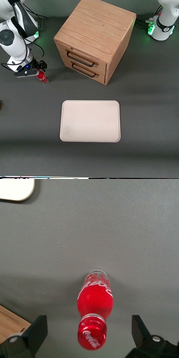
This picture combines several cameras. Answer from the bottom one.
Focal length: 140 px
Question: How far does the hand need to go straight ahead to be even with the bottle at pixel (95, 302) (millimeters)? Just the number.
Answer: 18

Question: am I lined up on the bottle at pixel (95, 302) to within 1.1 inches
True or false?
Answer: true

